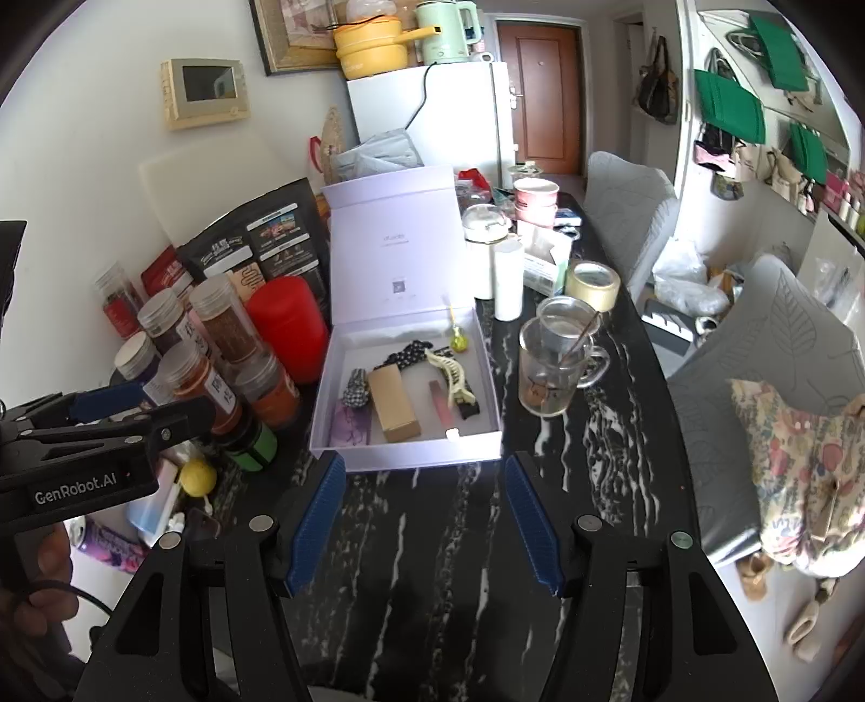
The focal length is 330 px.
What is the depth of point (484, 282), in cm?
55.2
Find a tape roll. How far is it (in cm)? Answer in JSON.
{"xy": [592, 284], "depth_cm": 56.0}
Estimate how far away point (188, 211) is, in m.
0.41
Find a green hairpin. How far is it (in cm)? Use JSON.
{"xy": [458, 339], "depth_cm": 49.4}
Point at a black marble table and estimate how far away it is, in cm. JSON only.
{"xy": [433, 540], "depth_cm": 33.1}
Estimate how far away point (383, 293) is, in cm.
50.5
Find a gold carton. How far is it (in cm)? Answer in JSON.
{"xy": [396, 404], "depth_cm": 41.4}
